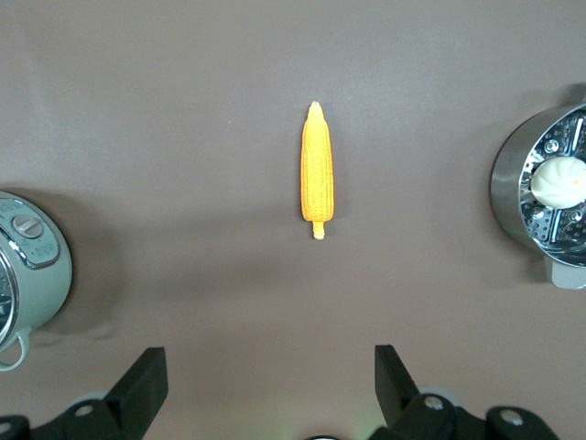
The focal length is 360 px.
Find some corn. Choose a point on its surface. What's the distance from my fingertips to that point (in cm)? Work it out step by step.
Where the fingertips would meet: pixel (271, 350), depth ≈ 16.4 cm
Corn: pixel (316, 148), depth ≈ 52.3 cm
Ahead = object depth − fingertip depth = 52.3 − 16.4 = 35.9 cm
Right of the fingertips ≈ 4.2 cm
Down from the fingertips ≈ -16.7 cm
Distance = √(ahead² + right² + down²) = √(35.9² + 4.2² + (-16.7)²) = 39.8 cm
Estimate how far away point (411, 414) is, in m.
0.100
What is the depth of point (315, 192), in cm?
53.2
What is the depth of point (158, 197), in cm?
58.1
